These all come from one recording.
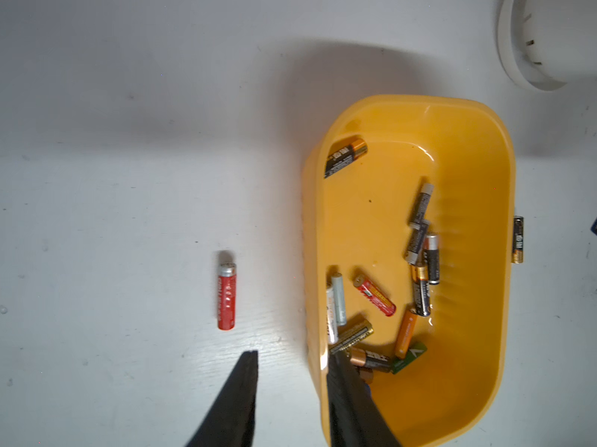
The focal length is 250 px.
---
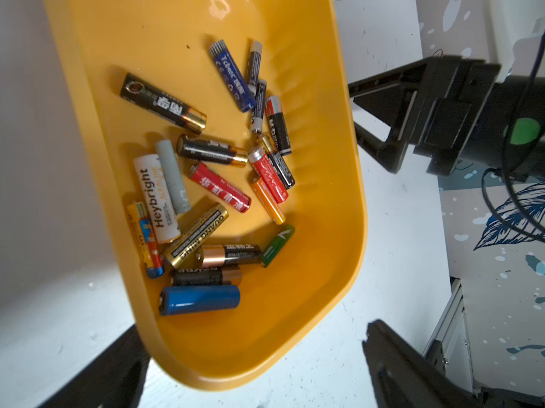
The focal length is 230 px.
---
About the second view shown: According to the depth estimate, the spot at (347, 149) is 16.1cm from the camera.
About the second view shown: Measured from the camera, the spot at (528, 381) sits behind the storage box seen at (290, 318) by 44.2cm.
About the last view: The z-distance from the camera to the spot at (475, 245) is 57.9cm.
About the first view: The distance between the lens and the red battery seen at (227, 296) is 19.1cm.
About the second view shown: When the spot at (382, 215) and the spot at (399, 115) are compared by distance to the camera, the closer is the spot at (399, 115).
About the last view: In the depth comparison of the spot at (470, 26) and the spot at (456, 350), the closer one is the spot at (470, 26).
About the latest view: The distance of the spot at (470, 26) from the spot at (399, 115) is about 56.3cm.
